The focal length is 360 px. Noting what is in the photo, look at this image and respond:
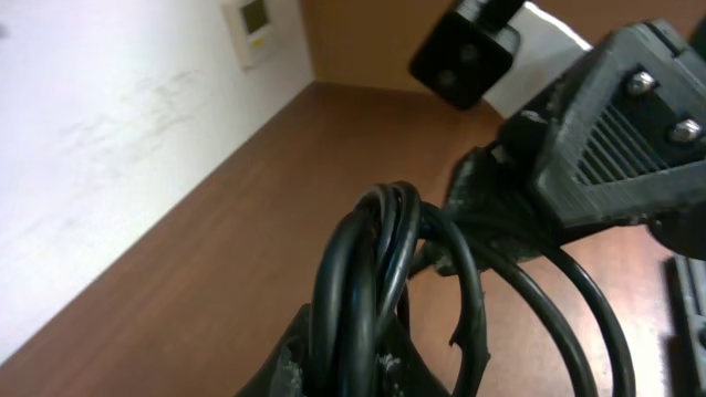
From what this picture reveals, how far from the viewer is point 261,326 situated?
1.512ft

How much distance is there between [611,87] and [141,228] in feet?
2.176

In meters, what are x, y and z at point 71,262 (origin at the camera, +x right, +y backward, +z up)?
(-0.407, -0.514, -0.093)

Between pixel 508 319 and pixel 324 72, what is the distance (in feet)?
2.463

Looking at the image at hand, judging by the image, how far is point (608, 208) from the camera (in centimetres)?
10.4

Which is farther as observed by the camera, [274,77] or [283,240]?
[274,77]

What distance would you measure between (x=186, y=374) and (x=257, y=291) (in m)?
0.128

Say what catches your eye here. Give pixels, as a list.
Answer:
- strands (375, 264)

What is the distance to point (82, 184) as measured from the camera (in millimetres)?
505

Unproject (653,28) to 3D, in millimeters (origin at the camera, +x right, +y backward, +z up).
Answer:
(113, -134, 64)

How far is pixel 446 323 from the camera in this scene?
43.7cm

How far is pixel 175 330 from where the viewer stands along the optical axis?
0.472 m

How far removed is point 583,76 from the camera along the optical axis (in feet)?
0.394

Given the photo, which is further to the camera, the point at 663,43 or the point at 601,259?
the point at 601,259

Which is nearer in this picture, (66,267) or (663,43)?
(663,43)

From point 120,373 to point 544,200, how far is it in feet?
1.722

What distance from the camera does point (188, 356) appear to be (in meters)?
0.443

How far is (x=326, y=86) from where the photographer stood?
940mm
